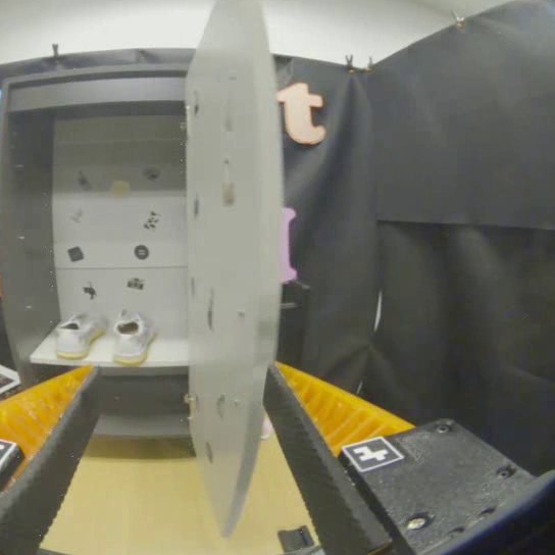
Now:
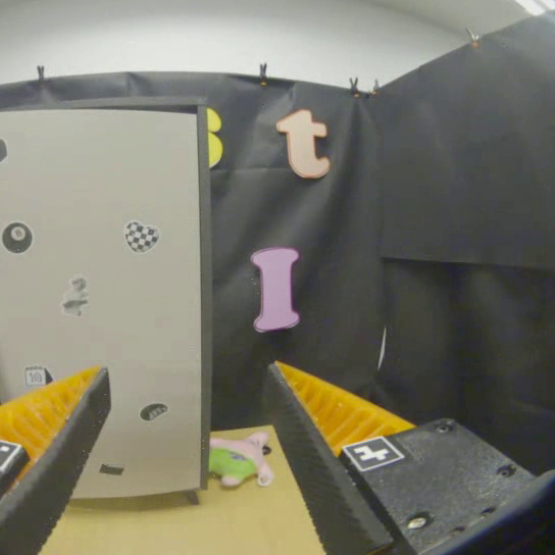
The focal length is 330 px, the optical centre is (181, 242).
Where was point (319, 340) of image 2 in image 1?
[317, 296]
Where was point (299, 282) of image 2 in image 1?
[296, 239]
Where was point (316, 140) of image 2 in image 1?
[312, 110]
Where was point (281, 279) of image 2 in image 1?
[279, 236]
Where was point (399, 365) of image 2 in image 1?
[395, 328]
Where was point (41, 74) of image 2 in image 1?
[56, 52]
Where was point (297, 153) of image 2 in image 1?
[294, 121]
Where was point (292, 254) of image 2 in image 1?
[289, 213]
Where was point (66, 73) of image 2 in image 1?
[79, 50]
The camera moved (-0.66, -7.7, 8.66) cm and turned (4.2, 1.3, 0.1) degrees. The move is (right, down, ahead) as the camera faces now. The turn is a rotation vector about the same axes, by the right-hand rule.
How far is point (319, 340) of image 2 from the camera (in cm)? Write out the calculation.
Match in image 1: (317, 296)
Lens distortion: too large to triangulate
Depth by eye ≈ 104.3 cm
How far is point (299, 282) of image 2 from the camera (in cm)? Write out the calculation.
Match in image 1: (296, 239)
Lens distortion: too large to triangulate
Depth by eye ≈ 103.7 cm
